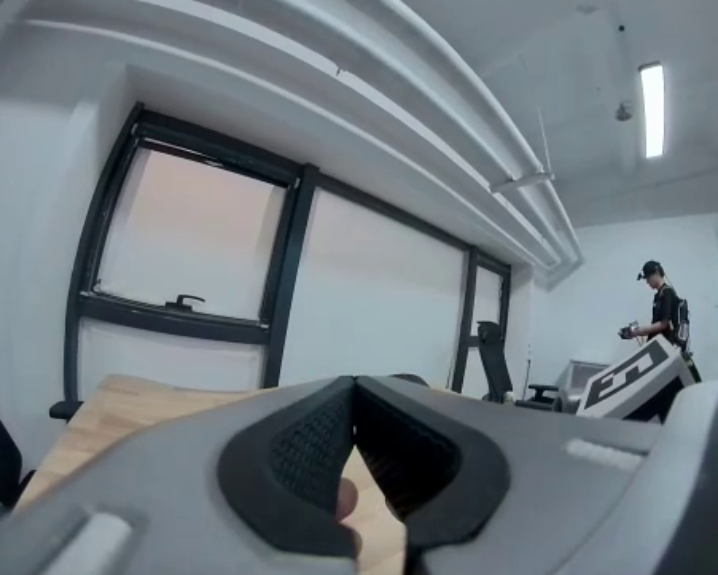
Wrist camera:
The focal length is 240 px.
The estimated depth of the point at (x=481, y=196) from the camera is 1.64 m.
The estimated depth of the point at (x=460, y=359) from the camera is 2.11 m.
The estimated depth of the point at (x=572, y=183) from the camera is 2.78 m.
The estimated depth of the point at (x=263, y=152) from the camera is 1.04 m.
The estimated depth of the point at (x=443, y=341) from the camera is 2.01 m.
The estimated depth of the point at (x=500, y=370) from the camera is 1.72 m.
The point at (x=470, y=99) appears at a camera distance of 0.77 m.
